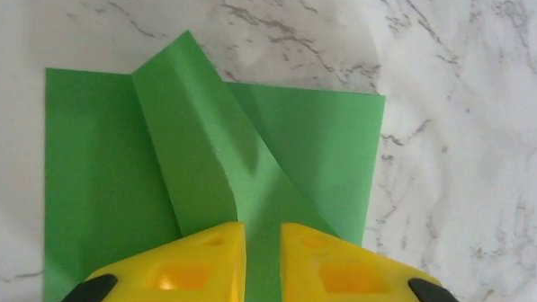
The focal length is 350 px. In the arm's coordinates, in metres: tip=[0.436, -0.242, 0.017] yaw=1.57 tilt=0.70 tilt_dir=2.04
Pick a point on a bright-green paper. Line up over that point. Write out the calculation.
Bright-green paper: at (262, 155)
Going straight down, the gripper lands at: (258, 237)
Offset right in the image ≈ 0.001 m
Offset up in the image ≈ 0.023 m
Image right, in the arm's axes = (cos(yaw), sin(yaw)) = (cos(1.57), sin(1.57)) = (0.001, 1.000)
Image up, in the arm's axes = (-sin(yaw), cos(yaw)) = (-1.000, 0.001)
Move = offset right × image right + offset up × image up = 0.001 × (0.001, 1.000) + 0.023 × (-1.000, 0.001) = (-0.023, 0.001) m
Goal = tip + move = (0.436, -0.242) + (-0.023, 0.001) = (0.413, -0.241) m
Length of the move = √((-0.023)² + 0.001²) = 0.023 m
Lined up to begin with (within 0.02 m)? 0.023 ≥ 0.02, so no
